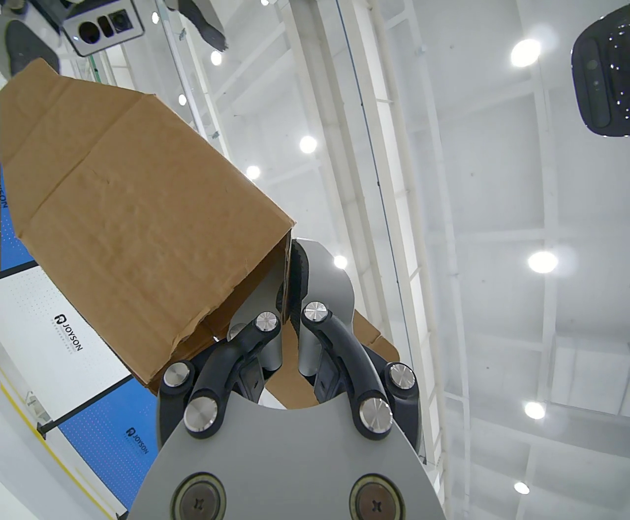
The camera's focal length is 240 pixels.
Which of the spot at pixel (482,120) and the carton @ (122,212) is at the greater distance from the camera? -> spot at pixel (482,120)
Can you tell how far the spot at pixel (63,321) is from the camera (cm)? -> 209.5
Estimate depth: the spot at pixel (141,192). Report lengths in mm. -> 93
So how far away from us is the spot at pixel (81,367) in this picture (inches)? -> 86.1
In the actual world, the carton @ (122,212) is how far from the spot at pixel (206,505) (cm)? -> 9.7
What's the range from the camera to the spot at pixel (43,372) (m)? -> 2.012
